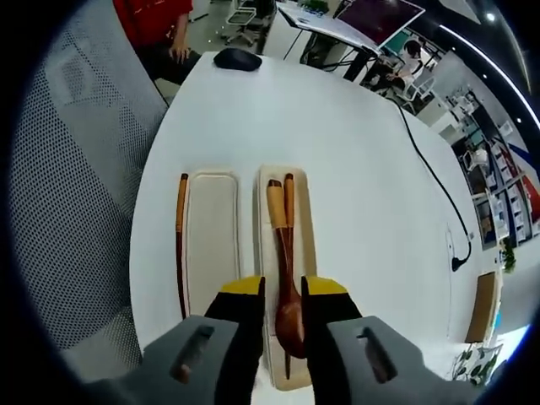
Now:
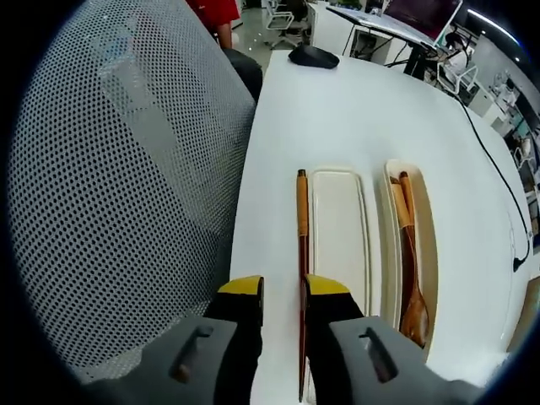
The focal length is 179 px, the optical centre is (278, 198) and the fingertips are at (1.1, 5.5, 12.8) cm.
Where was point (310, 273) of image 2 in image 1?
[183, 266]
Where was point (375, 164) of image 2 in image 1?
[256, 167]
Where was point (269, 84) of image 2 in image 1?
[186, 87]
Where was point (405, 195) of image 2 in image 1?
[286, 197]
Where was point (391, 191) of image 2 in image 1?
[264, 194]
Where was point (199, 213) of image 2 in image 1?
[109, 205]
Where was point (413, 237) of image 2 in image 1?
[290, 238]
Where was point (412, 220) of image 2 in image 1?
[290, 222]
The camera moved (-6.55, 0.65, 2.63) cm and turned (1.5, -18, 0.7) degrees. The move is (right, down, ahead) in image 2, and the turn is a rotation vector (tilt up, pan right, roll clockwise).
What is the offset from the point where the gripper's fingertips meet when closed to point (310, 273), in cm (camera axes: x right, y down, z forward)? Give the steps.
Match in image 1: (183, 266)
Lens distortion: too large to triangulate
Depth ≈ 13.4 cm
Right of the camera ≈ 2.6 cm
Down from the camera ≈ 6.1 cm
From the fingertips = (right, down, depth) - fingertips = (2.6, 6.1, 13.4) - (1.1, 5.5, 12.8) = (1.5, 0.6, 0.6) cm
Would closing now pinch that exact spot? maybe
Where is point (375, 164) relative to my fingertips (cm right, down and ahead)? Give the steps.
Match in image 1: (256, 167)
Lens distortion: too large to triangulate
Depth ≈ 17.7 cm
Right of the camera ≈ 10.8 cm
Down from the camera ≈ -3.9 cm
From the fingertips = (right, down, depth) - fingertips = (10.8, -3.9, 17.7) - (1.1, 5.5, 12.8) = (9.7, -9.4, 4.9) cm
Would closing now pinch that exact spot? no
